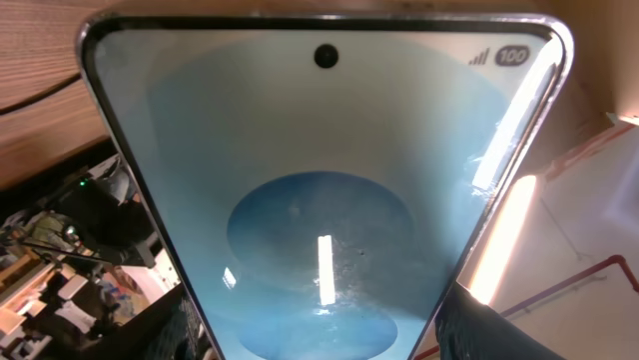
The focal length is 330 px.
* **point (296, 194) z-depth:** 6.4 centimetres.
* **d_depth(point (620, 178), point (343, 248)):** 187.5 centimetres.
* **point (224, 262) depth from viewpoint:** 7.6 centimetres.
